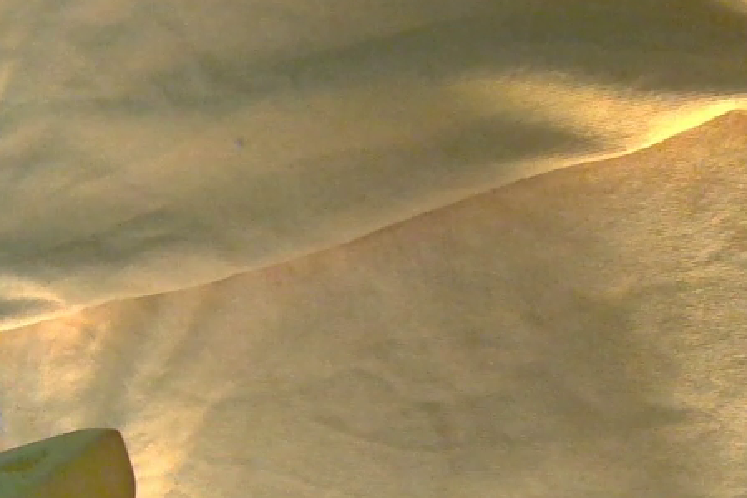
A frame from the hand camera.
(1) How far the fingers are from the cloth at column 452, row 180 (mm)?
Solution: Looks like 80 mm.
